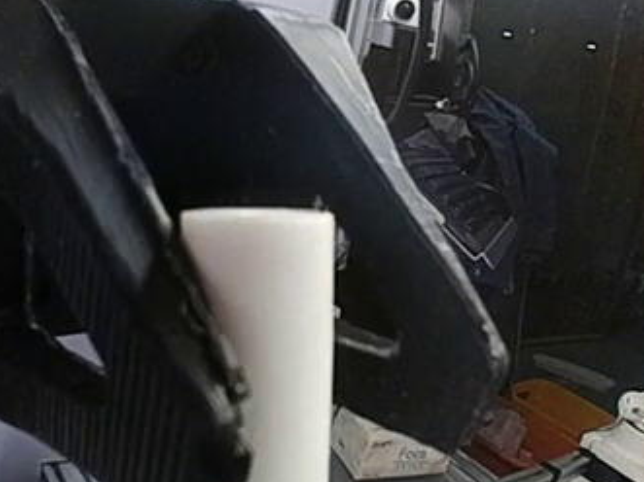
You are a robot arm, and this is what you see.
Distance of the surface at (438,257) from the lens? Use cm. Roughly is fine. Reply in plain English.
The camera sees the surface at (438,257) at a depth of 8 cm.

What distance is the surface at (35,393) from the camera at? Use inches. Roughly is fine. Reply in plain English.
In camera coordinates, the surface at (35,393) has a depth of 3 in.

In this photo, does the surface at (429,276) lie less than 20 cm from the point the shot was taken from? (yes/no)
Yes

